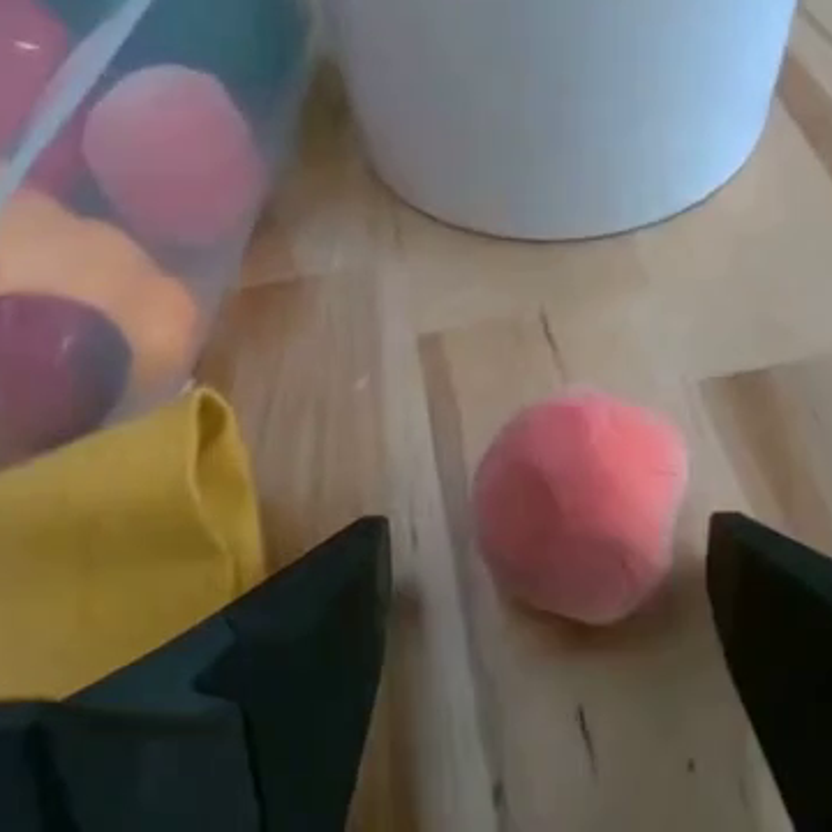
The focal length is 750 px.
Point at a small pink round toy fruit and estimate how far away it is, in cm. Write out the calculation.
Location: (583, 470)
Edges: (545, 608), (611, 398)
Size in pixels = sqrt((611 - 545)^2 + (608 - 398)^2) = 220 px
Actual size ≈ 3.0 cm
Depth = focal length * actual size / size in pixels = 750 * 3.0 / 220 = 10.2 cm
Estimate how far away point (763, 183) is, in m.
0.16
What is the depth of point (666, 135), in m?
0.13
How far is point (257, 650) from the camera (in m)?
0.07
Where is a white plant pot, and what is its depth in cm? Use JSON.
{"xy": [562, 114], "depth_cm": 12.7}
